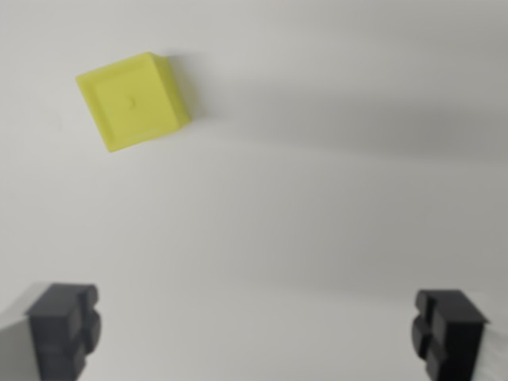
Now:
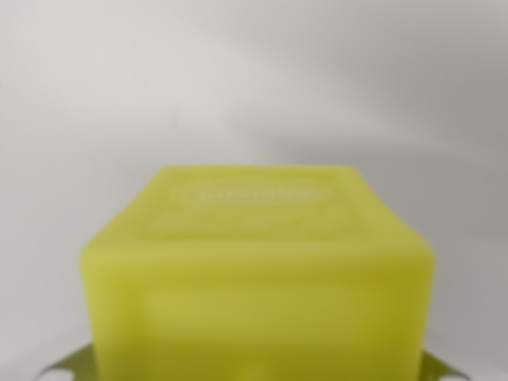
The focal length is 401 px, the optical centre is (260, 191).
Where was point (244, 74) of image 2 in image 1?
[113, 38]
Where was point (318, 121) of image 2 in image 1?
[160, 49]
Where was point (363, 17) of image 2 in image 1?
out of view
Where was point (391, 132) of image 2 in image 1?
[199, 42]
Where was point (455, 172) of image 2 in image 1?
[241, 51]
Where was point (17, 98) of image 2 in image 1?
[9, 90]
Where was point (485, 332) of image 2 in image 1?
[301, 137]
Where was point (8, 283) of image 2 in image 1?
[36, 197]
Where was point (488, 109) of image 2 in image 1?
[241, 12]
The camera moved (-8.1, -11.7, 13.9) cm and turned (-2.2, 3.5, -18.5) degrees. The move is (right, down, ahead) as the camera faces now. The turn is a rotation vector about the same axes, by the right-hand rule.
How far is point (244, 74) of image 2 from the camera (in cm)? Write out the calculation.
Same point in image 1: (113, 38)
Lens distortion: small
Corrected for the turn = (113, 38) rotated by (2.2, -3.5, 18.5) degrees = (144, -28)
Shift in y = -28 - 74 = -102 px
Pixels from centre = -28 - 191 = -219 px
Depth = (focal length * move down - pixels from centre * move ahead) / shift = (401 * (-11.7) - (-219) * 13.9) / (-102) = (-4691.7 - (-3044.1)) / (-102) = -1647.6 / (-102) = 16.2 cm
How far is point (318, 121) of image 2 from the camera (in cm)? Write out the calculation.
Same point in image 1: (160, 49)
Lens distortion: small
Corrected for the turn = (160, 49) rotated by (2.2, -3.5, 18.5) degrees = (187, 0)
Shift in x = 187 - 318 = -131 px
Pixels from centre = 187 - 260 = -73 px
Depth = (focal length * move right - pixels from centre * move ahead) / shift = (401 * (-8.1) - (-73) * 13.9) / (-131) = (-3248.1 - (-1014.7)) / (-131) = -2233.4 / (-131) = 17.0 cm
